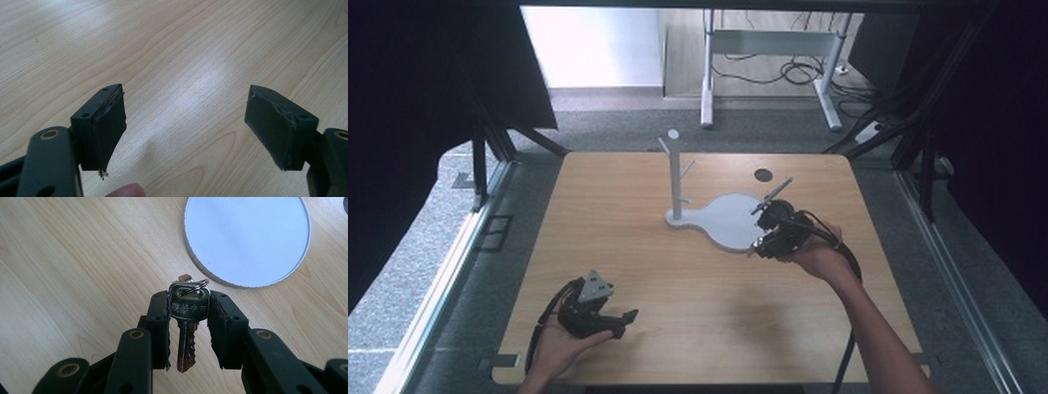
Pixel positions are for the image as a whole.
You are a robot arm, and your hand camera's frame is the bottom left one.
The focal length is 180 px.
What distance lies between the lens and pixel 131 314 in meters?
0.224

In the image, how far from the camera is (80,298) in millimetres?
222

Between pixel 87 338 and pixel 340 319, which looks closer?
pixel 87 338

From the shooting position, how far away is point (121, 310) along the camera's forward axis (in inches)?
8.80

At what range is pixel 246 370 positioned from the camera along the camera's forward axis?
72 millimetres

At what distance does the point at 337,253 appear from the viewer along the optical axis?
0.248 m

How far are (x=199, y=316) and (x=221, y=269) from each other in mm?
141

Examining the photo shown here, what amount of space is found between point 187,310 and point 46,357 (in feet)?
0.689

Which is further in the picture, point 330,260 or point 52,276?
point 330,260

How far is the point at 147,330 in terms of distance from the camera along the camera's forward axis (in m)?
0.074

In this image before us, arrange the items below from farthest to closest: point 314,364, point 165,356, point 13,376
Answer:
point 314,364 > point 13,376 > point 165,356

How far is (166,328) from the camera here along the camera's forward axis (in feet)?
0.254

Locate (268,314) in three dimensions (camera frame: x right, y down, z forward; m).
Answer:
(0.125, 0.026, 0.233)

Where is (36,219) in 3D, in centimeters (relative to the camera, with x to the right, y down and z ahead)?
(-17.7, -9.8, 22.8)

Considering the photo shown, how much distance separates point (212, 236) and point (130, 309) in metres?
0.141

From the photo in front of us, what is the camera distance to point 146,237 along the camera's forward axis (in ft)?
0.768

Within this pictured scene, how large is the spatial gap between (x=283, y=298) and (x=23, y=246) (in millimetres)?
343

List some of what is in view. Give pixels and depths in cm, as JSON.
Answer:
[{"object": "key", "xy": [185, 320], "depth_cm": 9.7}]
